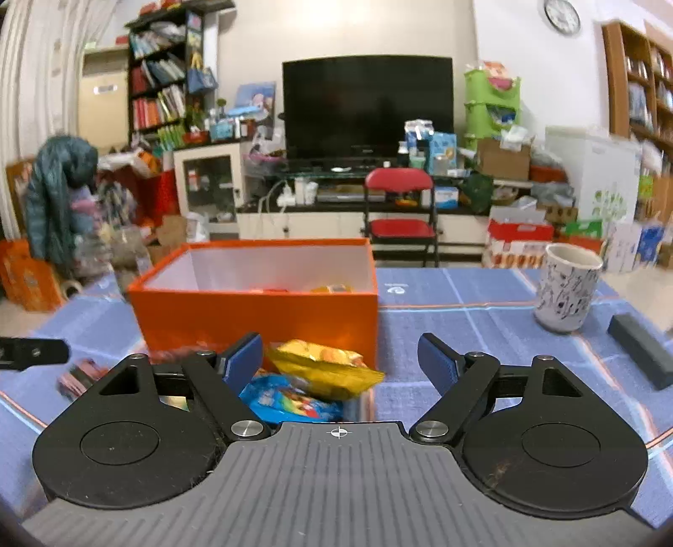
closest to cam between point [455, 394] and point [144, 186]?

point [455, 394]

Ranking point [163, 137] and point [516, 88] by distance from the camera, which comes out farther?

point [163, 137]

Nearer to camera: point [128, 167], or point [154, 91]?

point [128, 167]

